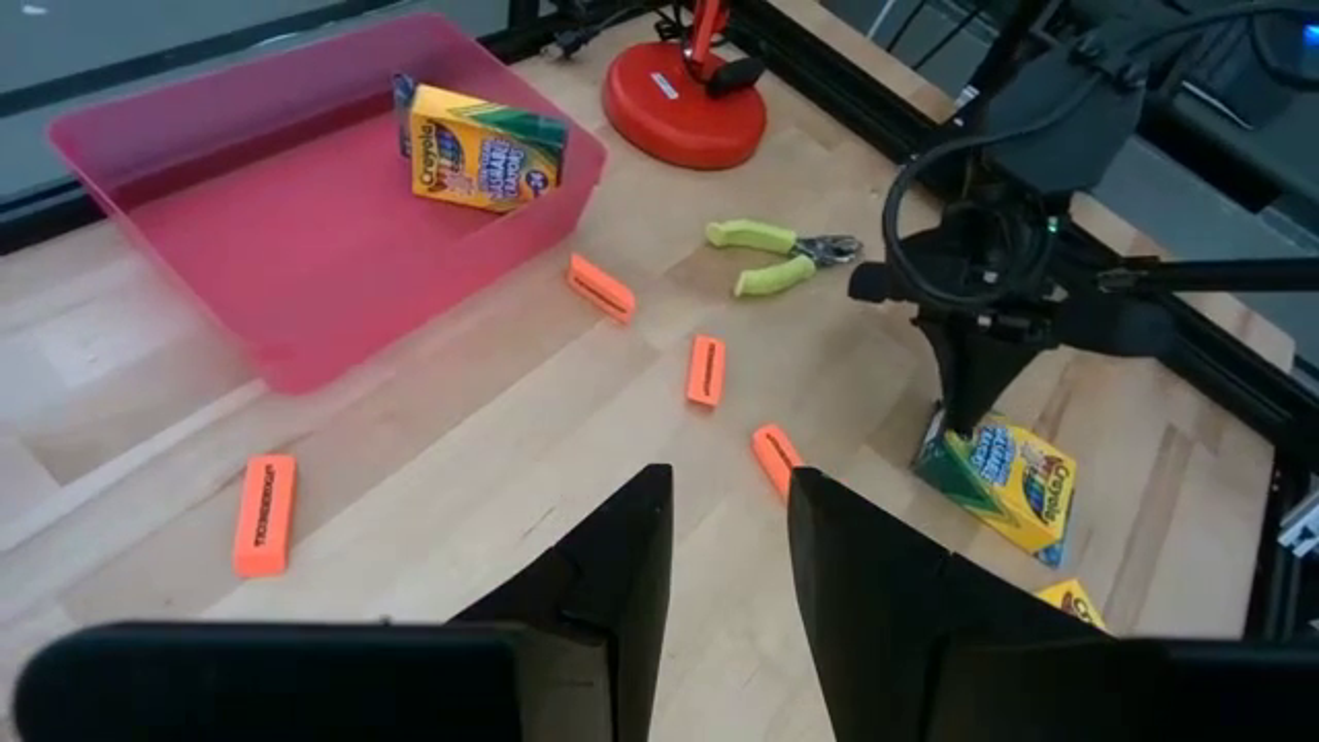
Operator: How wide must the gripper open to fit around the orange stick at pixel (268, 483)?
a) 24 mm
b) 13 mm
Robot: a
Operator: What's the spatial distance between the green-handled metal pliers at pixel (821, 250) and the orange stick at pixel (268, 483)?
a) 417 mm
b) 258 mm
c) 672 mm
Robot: a
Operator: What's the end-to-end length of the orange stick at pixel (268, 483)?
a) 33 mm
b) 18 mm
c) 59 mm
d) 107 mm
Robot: c
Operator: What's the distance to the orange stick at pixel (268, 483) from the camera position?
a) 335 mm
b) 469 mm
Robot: a
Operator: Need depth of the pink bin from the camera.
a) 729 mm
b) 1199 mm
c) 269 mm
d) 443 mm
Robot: d
